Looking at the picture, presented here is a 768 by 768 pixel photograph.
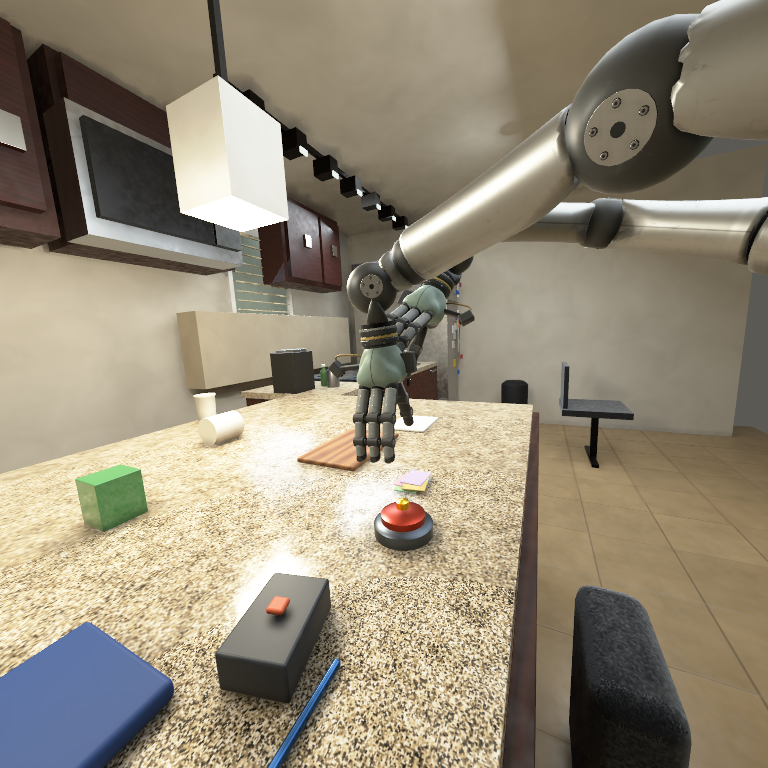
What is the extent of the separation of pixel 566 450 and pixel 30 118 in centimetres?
470.0

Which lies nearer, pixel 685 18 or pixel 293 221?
pixel 685 18

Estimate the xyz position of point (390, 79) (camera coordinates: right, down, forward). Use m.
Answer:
(0.042, -1.965, 2.054)

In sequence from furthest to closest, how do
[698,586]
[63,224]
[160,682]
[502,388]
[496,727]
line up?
[502,388] > [63,224] > [698,586] > [160,682] > [496,727]

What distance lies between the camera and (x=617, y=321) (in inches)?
152.65

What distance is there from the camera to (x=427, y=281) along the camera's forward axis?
0.597m

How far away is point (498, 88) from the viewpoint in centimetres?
217.6

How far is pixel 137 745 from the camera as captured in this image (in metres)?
0.323

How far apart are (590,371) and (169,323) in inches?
185.95

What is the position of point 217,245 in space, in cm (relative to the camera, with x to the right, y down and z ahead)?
(-125.4, -104.4, 239.9)

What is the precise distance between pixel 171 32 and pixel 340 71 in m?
0.904

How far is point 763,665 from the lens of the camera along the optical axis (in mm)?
1227

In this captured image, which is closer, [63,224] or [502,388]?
[63,224]

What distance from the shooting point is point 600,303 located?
392.2 centimetres

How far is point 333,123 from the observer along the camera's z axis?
2451mm

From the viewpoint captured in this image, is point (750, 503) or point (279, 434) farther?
point (750, 503)

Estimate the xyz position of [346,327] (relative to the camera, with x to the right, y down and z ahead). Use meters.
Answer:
(-0.561, -0.845, 4.759)

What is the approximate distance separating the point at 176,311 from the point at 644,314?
501.2cm

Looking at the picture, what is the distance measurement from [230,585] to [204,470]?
1.900 ft

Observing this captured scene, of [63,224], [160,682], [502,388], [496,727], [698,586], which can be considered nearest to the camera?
[496,727]

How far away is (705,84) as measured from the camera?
18.3 centimetres

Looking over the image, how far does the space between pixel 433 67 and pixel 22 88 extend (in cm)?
219.3

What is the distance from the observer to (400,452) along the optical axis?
42.64 inches
